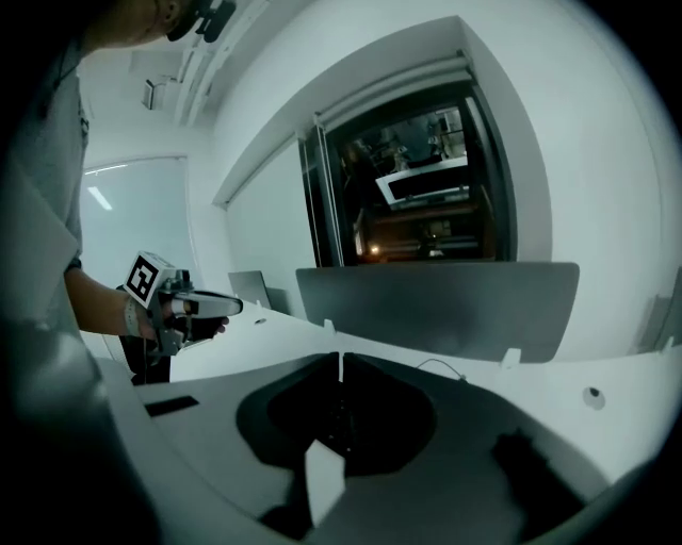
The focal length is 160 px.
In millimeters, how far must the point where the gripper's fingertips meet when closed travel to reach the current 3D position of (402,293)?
313

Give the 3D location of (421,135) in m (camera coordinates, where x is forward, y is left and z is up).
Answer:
(0.522, -0.328, 0.581)

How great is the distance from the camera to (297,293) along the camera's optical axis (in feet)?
3.227

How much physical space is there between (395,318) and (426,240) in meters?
0.436

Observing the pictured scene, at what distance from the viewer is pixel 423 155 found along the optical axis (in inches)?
21.54

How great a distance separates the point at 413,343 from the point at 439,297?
0.161 meters

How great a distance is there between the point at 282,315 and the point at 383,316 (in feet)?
1.912

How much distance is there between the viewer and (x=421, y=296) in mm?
353

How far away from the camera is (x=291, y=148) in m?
0.749

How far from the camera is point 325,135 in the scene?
2.181 ft

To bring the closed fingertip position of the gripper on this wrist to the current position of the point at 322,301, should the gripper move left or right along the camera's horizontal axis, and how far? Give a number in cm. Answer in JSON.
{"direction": "left", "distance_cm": 7.2}

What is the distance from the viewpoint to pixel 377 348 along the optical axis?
0.460 metres

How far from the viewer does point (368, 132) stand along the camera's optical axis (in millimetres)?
618

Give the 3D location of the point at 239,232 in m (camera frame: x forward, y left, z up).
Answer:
(1.326, 0.981, 0.370)

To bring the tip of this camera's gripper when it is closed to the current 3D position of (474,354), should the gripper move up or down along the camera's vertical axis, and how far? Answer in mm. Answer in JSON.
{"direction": "down", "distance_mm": 151}

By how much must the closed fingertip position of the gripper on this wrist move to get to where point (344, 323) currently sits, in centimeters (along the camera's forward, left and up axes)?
(43.2, -0.9, -12.3)

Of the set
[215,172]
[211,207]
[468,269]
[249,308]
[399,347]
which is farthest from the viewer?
[211,207]

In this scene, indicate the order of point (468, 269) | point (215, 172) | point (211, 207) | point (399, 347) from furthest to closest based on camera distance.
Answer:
point (211, 207)
point (215, 172)
point (399, 347)
point (468, 269)

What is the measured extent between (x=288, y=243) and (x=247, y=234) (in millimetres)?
585

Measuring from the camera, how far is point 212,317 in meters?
0.206

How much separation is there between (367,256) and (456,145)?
65.8 cm

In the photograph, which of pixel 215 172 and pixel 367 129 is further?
pixel 215 172

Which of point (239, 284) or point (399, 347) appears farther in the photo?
point (239, 284)

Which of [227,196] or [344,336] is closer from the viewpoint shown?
[344,336]

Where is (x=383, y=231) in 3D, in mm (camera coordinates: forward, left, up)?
(733, -183, 192)

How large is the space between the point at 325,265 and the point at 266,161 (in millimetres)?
831

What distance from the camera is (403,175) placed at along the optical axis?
618 mm
